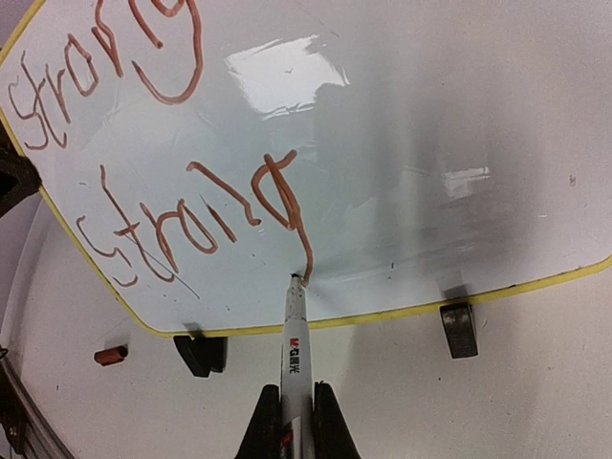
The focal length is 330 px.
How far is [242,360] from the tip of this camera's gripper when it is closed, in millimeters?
119

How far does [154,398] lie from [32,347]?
0.297 metres

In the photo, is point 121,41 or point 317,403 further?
point 121,41

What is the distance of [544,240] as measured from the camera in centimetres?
11.2

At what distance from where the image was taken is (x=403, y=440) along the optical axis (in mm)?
143

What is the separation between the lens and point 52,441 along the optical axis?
0.858ft

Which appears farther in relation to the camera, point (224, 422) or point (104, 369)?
point (104, 369)

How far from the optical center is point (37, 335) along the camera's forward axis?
1.133 feet

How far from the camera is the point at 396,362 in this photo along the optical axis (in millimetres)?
161

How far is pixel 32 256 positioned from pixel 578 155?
2.196 feet

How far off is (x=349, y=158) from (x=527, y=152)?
0.220 feet

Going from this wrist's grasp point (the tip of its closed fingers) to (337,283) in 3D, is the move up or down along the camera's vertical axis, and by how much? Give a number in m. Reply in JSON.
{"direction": "up", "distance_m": 0.028}

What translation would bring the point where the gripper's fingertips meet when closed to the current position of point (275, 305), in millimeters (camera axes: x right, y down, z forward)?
(-14, -14, 69)

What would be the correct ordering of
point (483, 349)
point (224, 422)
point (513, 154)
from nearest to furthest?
point (513, 154) < point (483, 349) < point (224, 422)

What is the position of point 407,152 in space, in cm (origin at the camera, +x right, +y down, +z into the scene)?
(3.8, -2.7, 10.9)

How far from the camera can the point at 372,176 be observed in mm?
117

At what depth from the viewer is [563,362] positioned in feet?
0.396

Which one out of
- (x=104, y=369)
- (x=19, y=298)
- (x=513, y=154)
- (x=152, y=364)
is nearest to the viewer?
(x=513, y=154)

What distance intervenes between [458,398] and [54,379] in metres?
0.418

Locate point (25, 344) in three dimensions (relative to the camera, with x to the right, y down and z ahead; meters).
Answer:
(-0.417, 0.173, 0.360)

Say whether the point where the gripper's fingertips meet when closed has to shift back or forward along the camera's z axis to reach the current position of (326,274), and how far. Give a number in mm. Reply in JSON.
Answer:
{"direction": "forward", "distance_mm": 51}

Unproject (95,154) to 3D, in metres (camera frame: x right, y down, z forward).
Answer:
(-0.099, -0.037, 0.135)

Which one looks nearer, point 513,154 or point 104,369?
point 513,154

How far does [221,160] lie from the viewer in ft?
0.410

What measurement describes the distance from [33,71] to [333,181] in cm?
16.0

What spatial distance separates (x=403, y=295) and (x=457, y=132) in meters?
0.075

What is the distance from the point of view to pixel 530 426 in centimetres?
11.7
